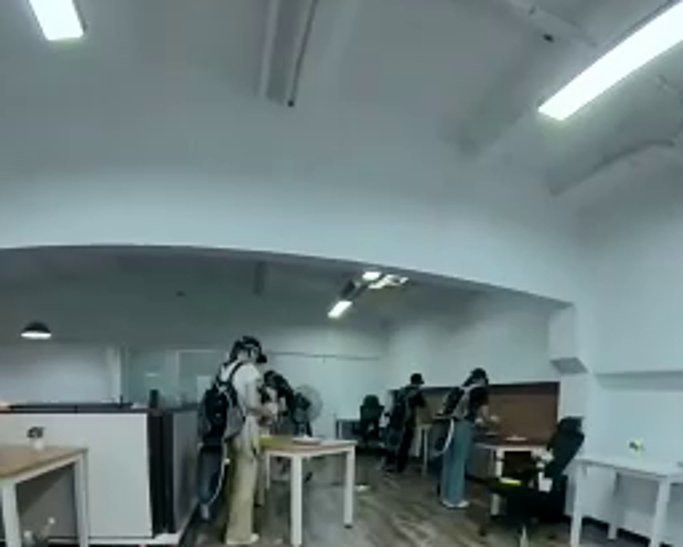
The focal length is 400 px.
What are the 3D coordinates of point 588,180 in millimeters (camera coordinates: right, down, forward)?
(2049, -942, 3350)

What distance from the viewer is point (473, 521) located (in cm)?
297.6

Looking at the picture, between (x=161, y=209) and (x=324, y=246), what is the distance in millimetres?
1169

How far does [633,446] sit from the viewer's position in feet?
8.220

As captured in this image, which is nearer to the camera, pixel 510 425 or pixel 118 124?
pixel 118 124

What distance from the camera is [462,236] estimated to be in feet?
11.027

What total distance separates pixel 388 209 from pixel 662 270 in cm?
218.9

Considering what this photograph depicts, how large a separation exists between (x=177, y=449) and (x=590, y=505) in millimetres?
3559

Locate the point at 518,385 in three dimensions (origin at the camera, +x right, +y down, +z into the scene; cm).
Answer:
(200.8, 114.9, 420.9)

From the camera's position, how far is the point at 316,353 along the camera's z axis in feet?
18.388

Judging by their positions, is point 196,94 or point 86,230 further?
point 196,94

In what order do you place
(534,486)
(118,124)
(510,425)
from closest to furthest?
(534,486) < (118,124) < (510,425)

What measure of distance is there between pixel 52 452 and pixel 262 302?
3.827m

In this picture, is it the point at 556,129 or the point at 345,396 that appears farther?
the point at 345,396

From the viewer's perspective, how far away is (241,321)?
563.8cm

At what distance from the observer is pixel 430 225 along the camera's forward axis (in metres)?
3.324

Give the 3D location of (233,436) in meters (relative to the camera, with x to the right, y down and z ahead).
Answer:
(-0.745, 1.033, 2.506)

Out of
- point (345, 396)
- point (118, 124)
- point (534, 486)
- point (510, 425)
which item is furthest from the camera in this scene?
point (345, 396)

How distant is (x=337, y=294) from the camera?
19.378 feet

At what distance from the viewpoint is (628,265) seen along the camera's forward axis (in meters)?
3.113

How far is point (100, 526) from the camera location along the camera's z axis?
2.133 m

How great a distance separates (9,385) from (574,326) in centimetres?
717.8

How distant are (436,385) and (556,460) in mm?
2526
